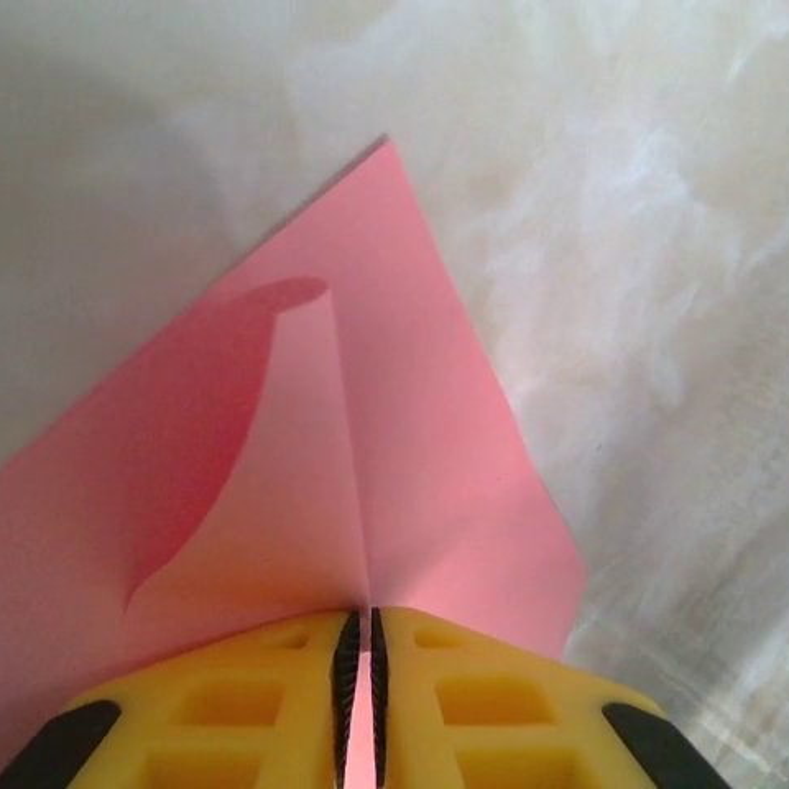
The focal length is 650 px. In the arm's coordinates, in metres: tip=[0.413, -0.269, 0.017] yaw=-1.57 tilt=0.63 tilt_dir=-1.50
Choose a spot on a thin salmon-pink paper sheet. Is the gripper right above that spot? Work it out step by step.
Thin salmon-pink paper sheet: at (308, 447)
Where the gripper would land: (359, 636)
Error right in the image ≈ -0.007 m
Error up in the image ≈ 0.033 m
Image right, in the arm's axes = (cos(yaw), sin(yaw)) = (cos(-1.57), sin(-1.57)) = (0.001, -1.000)
Image up, in the arm's axes = (-sin(yaw), cos(yaw)) = (1.000, 0.001)
Move = error right * image right + error up * image up = -0.007 * (0.001, -1.000) + 0.033 * (1.000, 0.001) = (0.033, 0.007) m
Target = tip + move = (0.413, -0.269) + (0.033, 0.007) = (0.446, -0.262) m
Distance to move = sqrt(0.033^2 + 0.007^2) = 0.034 m
Lined up (within 0.02 m)? 0.034 >= 0.02, so no
